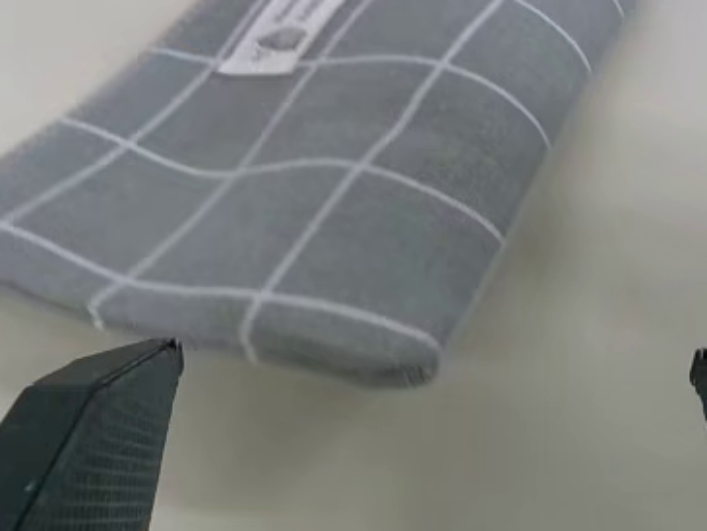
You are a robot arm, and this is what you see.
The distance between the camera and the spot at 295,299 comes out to 13.1 cm.
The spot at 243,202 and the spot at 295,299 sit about 3.7 cm from each other.
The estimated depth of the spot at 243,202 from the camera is 16.0 cm.
